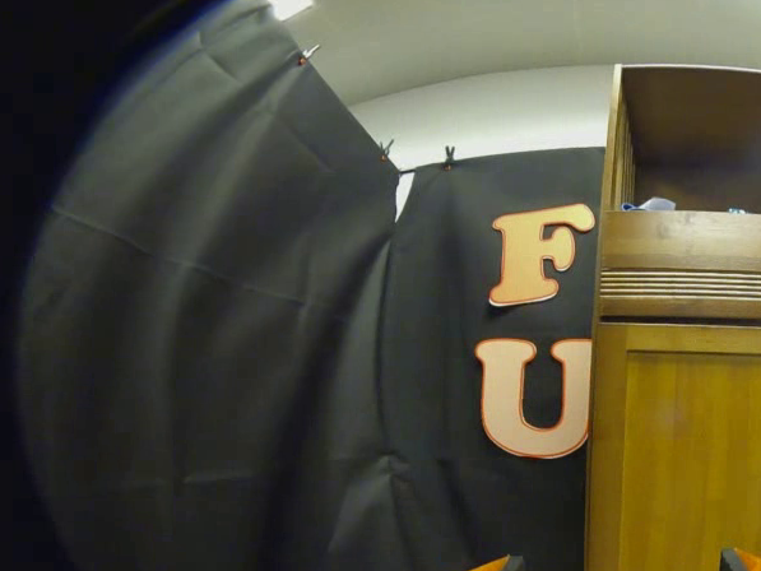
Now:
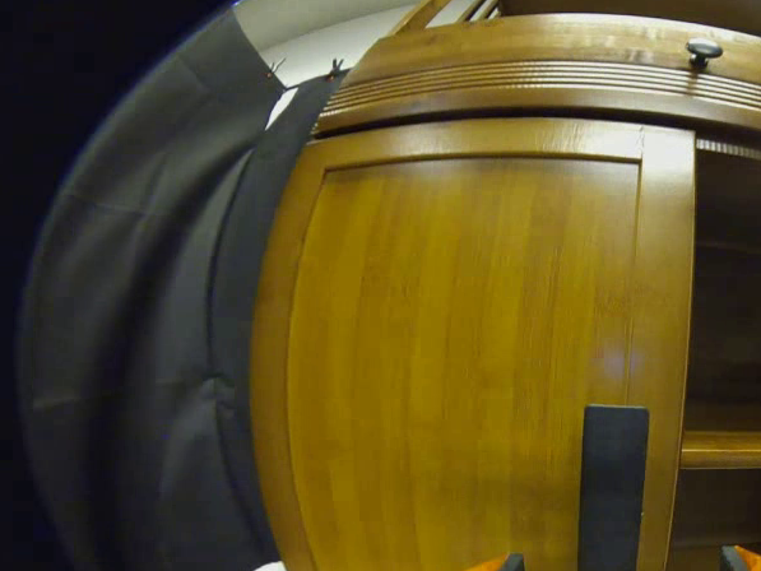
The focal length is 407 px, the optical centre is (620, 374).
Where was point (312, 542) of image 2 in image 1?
out of view
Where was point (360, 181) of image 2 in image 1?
[657, 363]
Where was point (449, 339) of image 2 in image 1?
[729, 460]
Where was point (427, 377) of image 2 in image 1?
[717, 480]
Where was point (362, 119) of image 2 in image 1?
[641, 312]
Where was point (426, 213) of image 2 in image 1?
[708, 390]
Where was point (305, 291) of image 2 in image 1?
[630, 432]
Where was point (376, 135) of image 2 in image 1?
[659, 329]
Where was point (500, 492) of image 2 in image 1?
[752, 535]
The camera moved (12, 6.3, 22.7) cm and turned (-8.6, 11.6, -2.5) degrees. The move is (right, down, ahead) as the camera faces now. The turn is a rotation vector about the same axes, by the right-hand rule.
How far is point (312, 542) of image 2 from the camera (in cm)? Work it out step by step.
Same point in image 1: out of view, so can't triangulate
Estimated depth ~ 20.4 cm
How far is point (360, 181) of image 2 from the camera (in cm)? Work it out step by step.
Same point in image 1: (657, 363)
Lens distortion: too large to triangulate
Estimated depth ~ 19.2 cm
